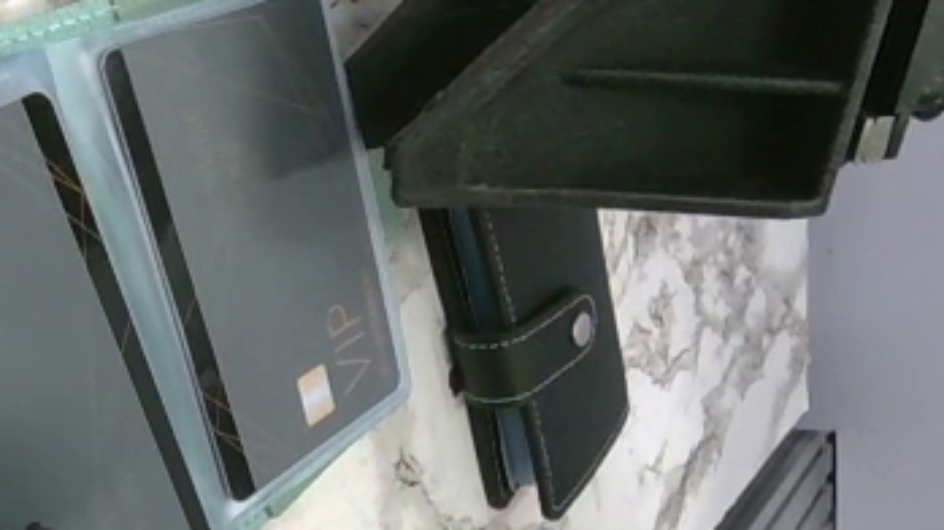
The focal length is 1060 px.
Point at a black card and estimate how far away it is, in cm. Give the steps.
Position in the image: (231, 114)
Edge pixels: (207, 22), (332, 436)
Size in the image = √((332 − 207)² + (436 − 22)²) = 432 px
Real size ≈ 8.4 cm
Depth = focal length × real size ÷ size in the image = 1060 × 8.4 ÷ 432 = 20.6 cm
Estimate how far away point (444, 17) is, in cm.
21.5
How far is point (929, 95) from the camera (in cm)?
19.6
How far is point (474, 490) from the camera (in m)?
0.306
